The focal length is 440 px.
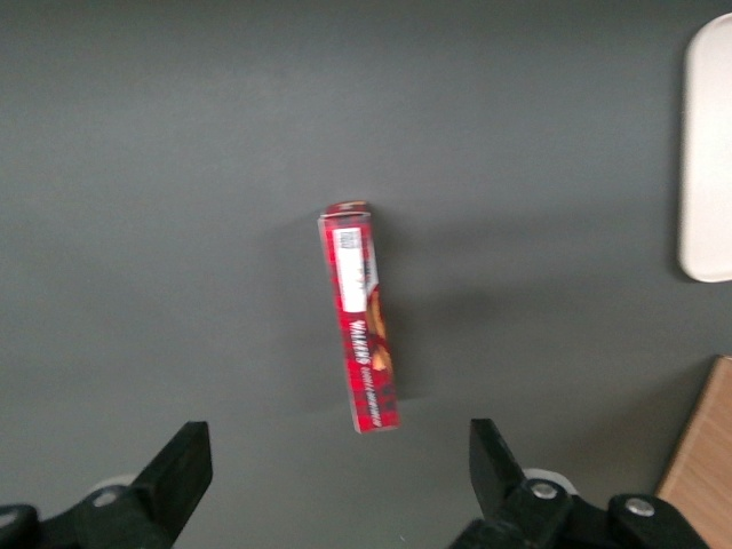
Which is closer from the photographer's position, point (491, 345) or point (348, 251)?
point (348, 251)

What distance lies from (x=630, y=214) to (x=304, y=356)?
391 millimetres

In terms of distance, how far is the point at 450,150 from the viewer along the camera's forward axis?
45.5 centimetres

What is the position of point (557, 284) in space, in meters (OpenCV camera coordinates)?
(0.210, 0.004, 0.493)

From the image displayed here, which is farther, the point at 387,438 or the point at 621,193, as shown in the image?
the point at 387,438

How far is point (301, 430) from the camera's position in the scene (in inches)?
21.25

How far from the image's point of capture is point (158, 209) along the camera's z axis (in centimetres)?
46.9

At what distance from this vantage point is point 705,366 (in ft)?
1.711

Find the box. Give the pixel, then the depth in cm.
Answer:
[359,318], 38.8 cm

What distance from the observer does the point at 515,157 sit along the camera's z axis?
1.501ft

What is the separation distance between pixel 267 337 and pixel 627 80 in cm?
46.4

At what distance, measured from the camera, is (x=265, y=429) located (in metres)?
0.539

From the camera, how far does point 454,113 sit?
44.6 cm

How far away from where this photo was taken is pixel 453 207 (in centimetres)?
47.0

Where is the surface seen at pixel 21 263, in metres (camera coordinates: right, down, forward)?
(-0.381, -0.018, 0.483)

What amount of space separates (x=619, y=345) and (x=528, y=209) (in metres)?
0.198

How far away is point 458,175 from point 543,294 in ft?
0.543
